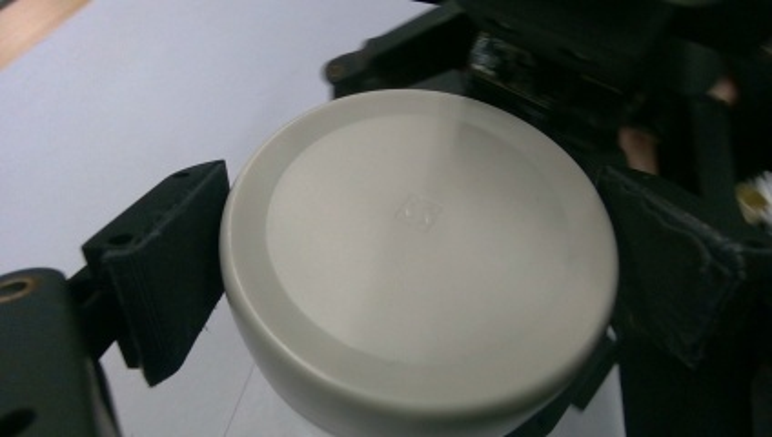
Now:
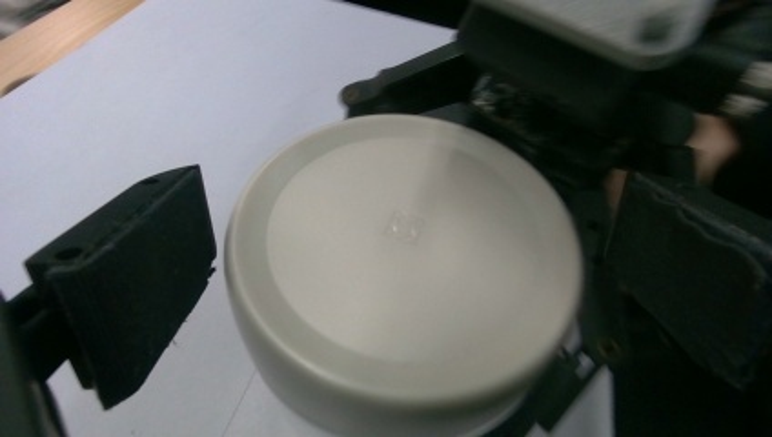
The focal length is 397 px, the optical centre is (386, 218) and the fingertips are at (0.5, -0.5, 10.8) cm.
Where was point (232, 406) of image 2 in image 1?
[233, 401]
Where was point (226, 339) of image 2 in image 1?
[221, 334]
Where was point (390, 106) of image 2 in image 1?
[377, 81]
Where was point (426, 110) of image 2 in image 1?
[416, 82]
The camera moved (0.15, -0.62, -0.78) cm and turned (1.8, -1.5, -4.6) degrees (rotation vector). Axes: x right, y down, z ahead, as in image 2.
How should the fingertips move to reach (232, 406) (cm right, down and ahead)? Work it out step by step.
Same point in image 1: (233, 401)
Lens distortion: small
With the camera's turn undone = (233, 401) rotated by (-1.8, 1.5, 4.6) degrees = (228, 402)
Disparity in x = 228 - 232 = -4 px, too small to triangulate
Depth by eye ~ 21.2 cm
Right of the camera ~ -8.3 cm
Down from the camera ~ 10.2 cm
Offset = (right, down, depth) - fingertips = (-8.3, 10.2, 21.2) - (0.5, -0.5, 10.8) = (-8.8, 10.7, 10.4) cm
Would closing now pinch that exact spot? no
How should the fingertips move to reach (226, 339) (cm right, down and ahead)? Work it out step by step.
Same point in image 1: (221, 334)
Lens distortion: small
With the camera's turn undone = (221, 334) rotated by (-1.8, 1.5, 4.6) degrees = (222, 333)
Disparity in y = 333 - 339 = -6 px, too small to triangulate
Depth by eye ~ 23.3 cm
Right of the camera = (x - centre x) * depth / focal length = (226 - 386) * 23.3 / 397 = -9.4 cm
Down from the camera = (y - centre y) * depth / focal length = (339 - 218) * 23.3 / 397 = 7.1 cm
Offset = (right, down, depth) - fingertips = (-9.4, 7.1, 23.3) - (0.5, -0.5, 10.8) = (-9.9, 7.6, 12.5) cm
Would closing now pinch that exact spot? no
